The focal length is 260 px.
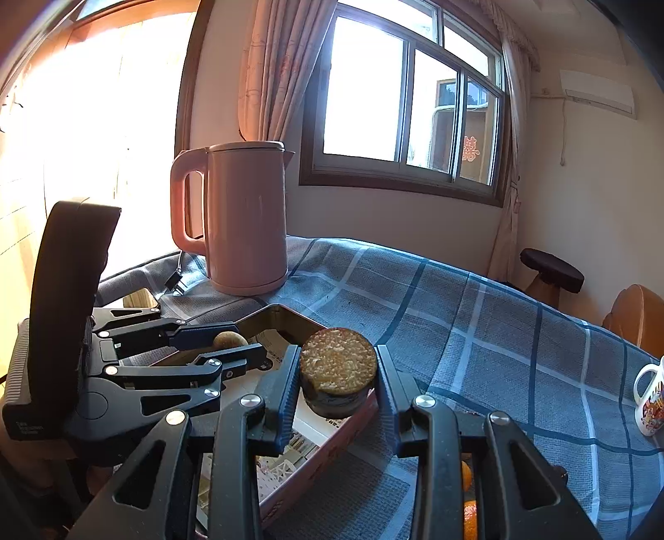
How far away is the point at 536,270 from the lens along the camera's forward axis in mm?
1452

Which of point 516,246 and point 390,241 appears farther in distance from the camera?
point 516,246

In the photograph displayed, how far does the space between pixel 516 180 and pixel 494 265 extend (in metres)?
0.817

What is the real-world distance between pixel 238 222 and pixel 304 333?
0.187m

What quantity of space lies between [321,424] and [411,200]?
1.412 metres

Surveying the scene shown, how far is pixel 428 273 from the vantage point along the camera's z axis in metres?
0.376

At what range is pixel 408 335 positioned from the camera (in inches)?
12.23

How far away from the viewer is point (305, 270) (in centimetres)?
43.7

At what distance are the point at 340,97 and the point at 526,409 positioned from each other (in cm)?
136.5

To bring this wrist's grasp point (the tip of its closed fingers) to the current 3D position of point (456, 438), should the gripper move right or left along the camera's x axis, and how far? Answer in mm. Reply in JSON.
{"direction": "right", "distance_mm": 33}

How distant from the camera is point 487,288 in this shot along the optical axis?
0.334 m

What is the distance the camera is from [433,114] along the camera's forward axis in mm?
1299

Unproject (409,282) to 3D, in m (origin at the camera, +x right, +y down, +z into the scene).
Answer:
(0.112, -0.006, 0.371)

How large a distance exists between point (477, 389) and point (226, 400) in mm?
254

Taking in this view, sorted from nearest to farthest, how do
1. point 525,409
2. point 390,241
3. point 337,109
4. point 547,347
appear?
1. point 525,409
2. point 547,347
3. point 337,109
4. point 390,241

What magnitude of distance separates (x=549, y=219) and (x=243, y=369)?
257.6 centimetres

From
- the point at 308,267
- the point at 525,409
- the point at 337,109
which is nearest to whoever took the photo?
the point at 525,409

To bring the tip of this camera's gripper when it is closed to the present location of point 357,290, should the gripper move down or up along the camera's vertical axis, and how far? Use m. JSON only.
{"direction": "up", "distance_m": 0.030}

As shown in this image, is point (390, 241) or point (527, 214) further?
point (527, 214)

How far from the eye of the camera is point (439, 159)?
1.487 meters

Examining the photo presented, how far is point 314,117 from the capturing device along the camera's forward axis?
0.946 m

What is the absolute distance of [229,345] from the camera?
16.2 centimetres

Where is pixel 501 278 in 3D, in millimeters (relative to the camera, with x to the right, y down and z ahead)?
(1548, -70, 1999)

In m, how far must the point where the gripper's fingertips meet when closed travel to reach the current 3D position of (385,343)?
0.182

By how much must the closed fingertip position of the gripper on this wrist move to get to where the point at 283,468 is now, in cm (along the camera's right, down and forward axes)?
(-4.0, 10.0, 2.3)

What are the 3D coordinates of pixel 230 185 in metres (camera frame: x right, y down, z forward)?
(-0.144, -0.138, 0.311)
